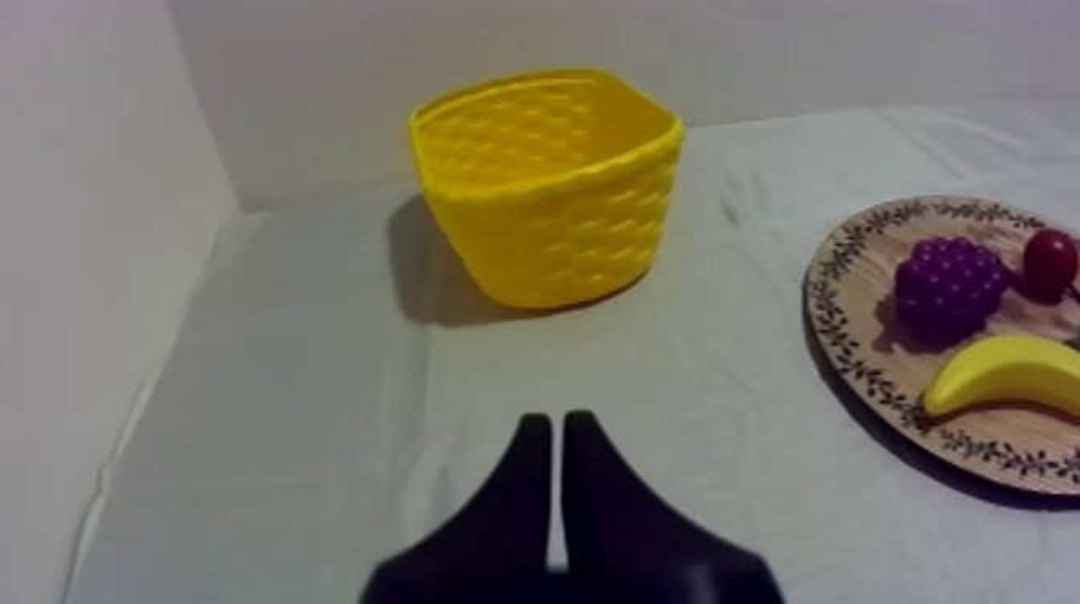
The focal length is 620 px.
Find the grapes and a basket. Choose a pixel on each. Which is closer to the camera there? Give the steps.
Grapes: pixel (949, 285), depth ≈ 33.9 cm
Basket: pixel (563, 233), depth ≈ 40.8 cm
Compare the depths: 33.9 < 40.8
Answer: grapes
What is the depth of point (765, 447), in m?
0.334
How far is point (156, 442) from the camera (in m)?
0.409
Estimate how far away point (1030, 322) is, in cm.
35.8
